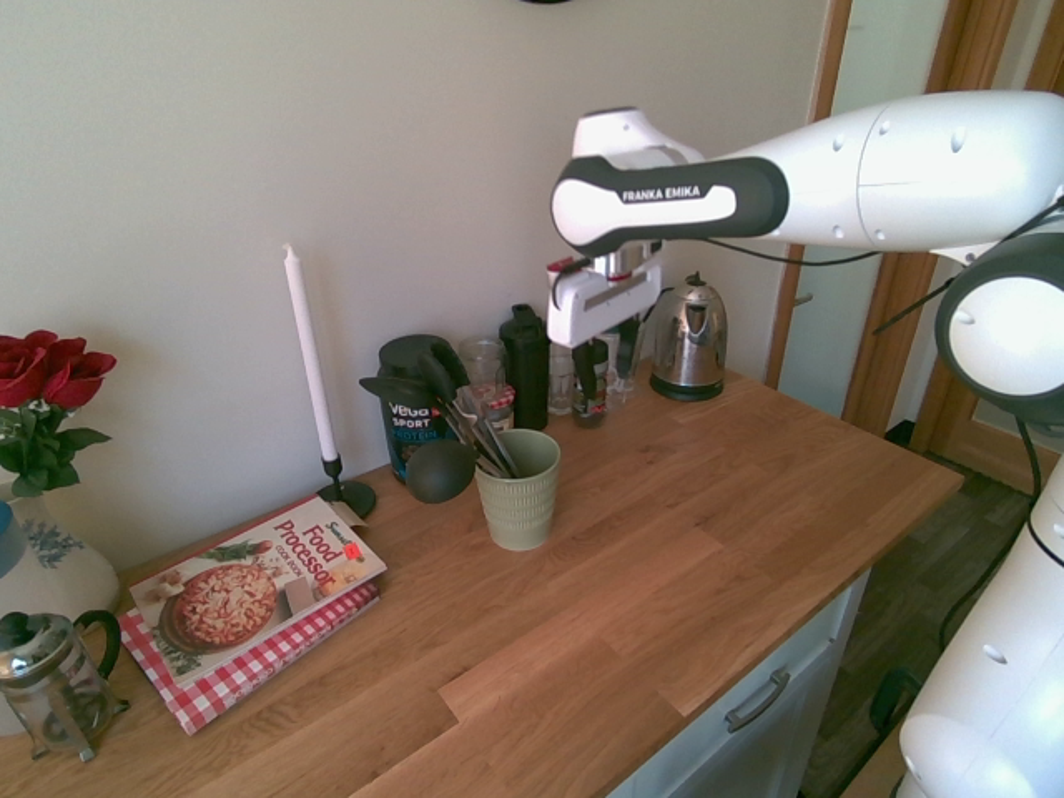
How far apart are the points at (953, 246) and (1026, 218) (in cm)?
5.3
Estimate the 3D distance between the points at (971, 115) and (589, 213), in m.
0.302
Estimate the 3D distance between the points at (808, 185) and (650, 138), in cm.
23.3
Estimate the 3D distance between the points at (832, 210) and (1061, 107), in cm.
13.9
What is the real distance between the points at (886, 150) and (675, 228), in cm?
16.7
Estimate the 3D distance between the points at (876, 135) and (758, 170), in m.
0.080
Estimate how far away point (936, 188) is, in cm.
42.4
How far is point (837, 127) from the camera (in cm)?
48.4
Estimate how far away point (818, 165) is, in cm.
48.3
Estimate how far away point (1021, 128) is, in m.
0.390
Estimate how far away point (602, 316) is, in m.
0.805
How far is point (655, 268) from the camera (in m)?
0.857
